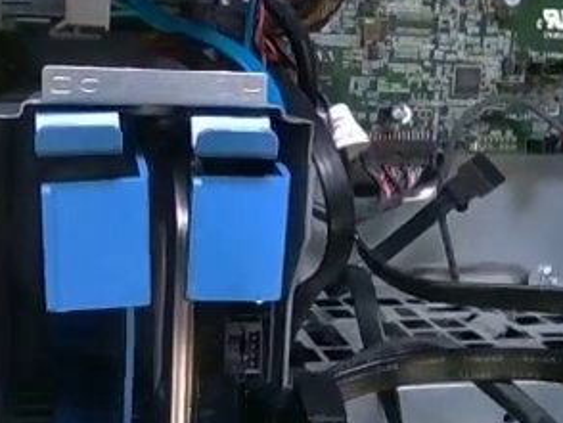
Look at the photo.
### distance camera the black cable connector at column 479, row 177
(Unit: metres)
It's about 0.281 m away.

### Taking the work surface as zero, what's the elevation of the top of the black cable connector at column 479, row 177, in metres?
Its top is 0.043 m up.

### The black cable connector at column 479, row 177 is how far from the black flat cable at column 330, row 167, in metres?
Roughly 0.113 m in a straight line.

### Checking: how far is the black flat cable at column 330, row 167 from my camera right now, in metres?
Around 0.193 m.

